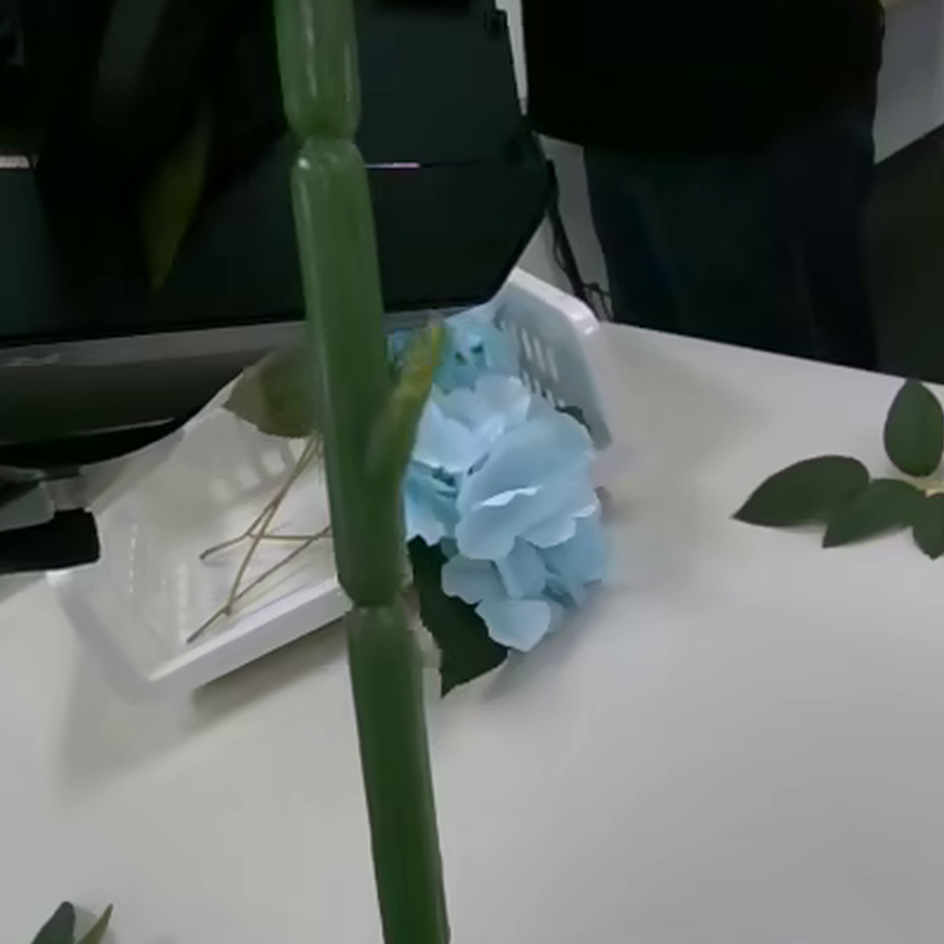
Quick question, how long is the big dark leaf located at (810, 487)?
6.7 centimeters
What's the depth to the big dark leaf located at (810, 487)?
51.4 centimeters
